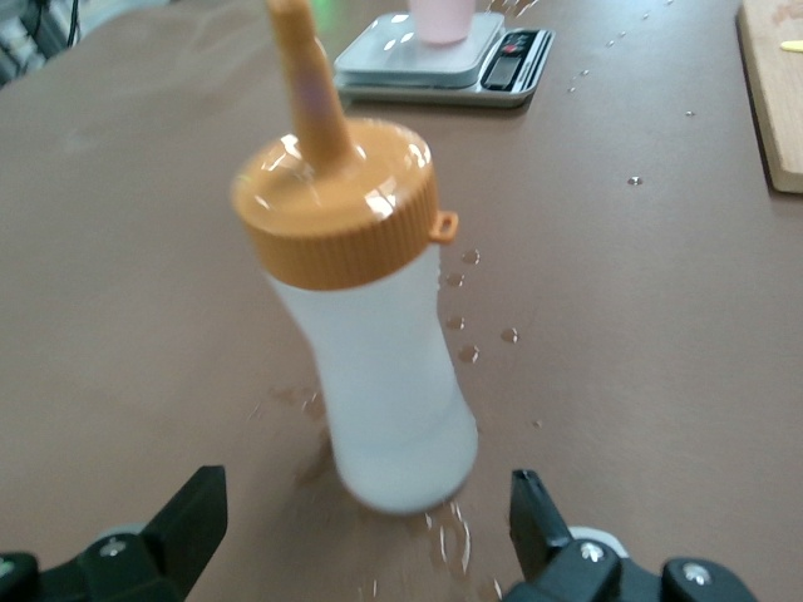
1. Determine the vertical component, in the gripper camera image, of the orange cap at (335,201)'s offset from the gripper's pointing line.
8.9 centimetres up
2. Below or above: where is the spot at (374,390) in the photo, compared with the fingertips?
above
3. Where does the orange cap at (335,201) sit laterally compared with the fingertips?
0.6 centimetres to the left
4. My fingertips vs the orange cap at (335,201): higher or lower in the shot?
lower
